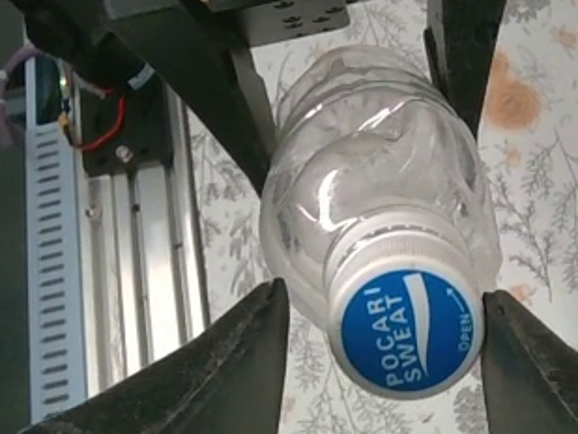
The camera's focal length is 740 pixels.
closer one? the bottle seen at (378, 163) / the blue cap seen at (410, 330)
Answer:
The blue cap.
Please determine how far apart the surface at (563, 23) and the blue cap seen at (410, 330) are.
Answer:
51.6 cm.
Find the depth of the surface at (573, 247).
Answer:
50.8 cm.
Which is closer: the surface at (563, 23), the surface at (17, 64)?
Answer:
The surface at (563, 23).
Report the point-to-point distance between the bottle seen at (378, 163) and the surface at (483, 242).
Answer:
4.1 cm.
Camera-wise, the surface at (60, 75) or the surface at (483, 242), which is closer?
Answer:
The surface at (483, 242).
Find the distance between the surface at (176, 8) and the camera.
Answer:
19.2 cm.
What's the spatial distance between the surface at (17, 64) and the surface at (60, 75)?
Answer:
4.2 cm.
